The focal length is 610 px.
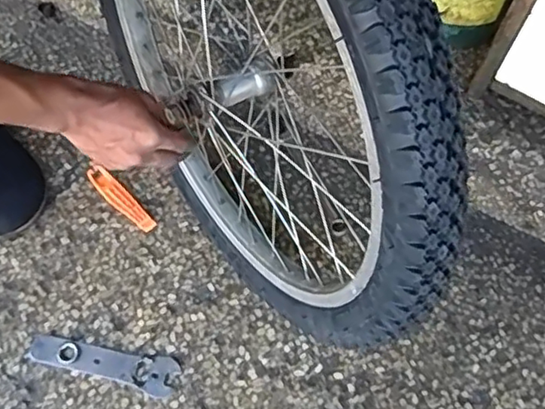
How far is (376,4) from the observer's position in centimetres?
30.3

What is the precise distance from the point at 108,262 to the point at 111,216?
0.200 feet

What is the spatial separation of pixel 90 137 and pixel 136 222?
0.173 metres

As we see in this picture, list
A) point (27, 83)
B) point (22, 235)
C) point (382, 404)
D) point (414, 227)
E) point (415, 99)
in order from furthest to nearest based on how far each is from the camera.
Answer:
point (22, 235), point (382, 404), point (27, 83), point (414, 227), point (415, 99)

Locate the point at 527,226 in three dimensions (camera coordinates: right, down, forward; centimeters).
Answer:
(31.7, 2.7, 75.0)

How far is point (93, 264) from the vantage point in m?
0.715

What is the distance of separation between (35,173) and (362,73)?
55.5cm

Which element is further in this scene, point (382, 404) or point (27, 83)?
point (382, 404)

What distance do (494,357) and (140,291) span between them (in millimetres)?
411

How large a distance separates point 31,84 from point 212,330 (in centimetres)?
32.5

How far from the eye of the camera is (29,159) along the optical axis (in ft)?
2.501

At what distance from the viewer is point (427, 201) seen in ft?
1.126

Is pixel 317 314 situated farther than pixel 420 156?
Yes

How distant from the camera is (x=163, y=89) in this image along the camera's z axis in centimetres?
69.7

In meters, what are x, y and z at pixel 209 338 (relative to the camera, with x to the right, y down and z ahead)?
(-0.071, 0.150, 0.679)

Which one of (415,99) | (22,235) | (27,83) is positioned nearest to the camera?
(415,99)

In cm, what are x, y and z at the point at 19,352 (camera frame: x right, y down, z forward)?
(-27.5, 16.1, 66.1)

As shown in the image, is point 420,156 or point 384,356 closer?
point 420,156

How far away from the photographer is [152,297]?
27.55 inches

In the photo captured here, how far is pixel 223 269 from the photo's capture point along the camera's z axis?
2.358ft

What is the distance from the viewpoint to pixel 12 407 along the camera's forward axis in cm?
63.3

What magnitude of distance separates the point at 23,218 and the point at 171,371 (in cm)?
25.9

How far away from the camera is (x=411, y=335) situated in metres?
0.691
